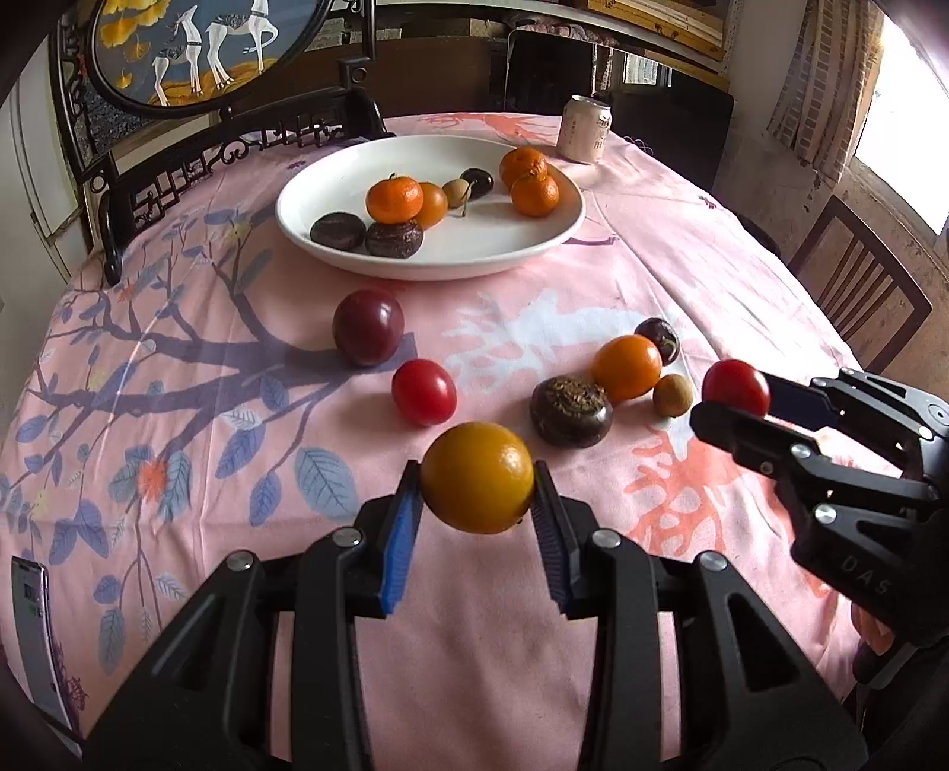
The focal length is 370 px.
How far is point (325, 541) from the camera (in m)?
0.075
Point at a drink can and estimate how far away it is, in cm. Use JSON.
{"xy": [585, 127], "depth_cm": 37.3}
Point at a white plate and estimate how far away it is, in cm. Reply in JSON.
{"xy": [492, 239], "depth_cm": 26.7}
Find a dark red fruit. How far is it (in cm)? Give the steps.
Pixel: (367, 319)
Edge pixels: (368, 289), (368, 366)
Apparent size = 366 - 289 = 77 px
Physical size: about 4.0 cm
Depth = focal length * physical size / apparent size = 370 * 4.0 / 77 = 19.2 cm
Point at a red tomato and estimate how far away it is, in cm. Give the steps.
Pixel: (423, 389)
Edge pixels: (408, 361), (439, 423)
Apparent size = sqrt((439 - 408)^2 + (423 - 361)^2) = 69 px
Physical size: about 3.2 cm
Depth = focal length * physical size / apparent size = 370 * 3.2 / 69 = 17.2 cm
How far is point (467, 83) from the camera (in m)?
0.856
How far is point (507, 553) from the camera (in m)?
0.144
